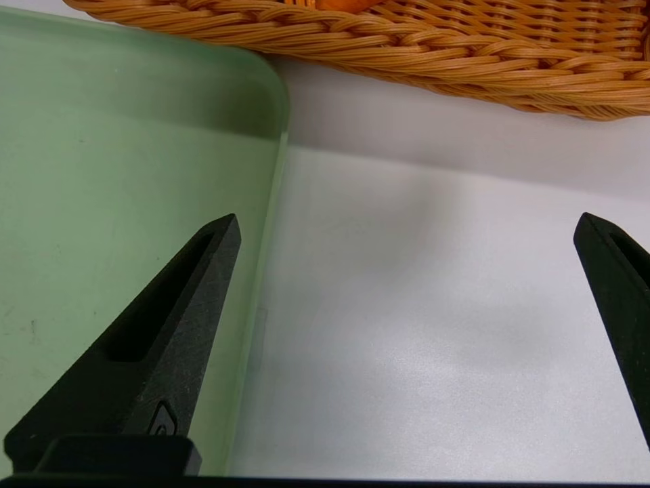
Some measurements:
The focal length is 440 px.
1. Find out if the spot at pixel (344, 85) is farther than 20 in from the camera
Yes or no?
No.
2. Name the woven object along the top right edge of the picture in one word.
Basket
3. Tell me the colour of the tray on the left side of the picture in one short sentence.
The tray is light green.
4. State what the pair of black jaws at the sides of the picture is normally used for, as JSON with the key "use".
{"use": "gripping and picking up objects"}
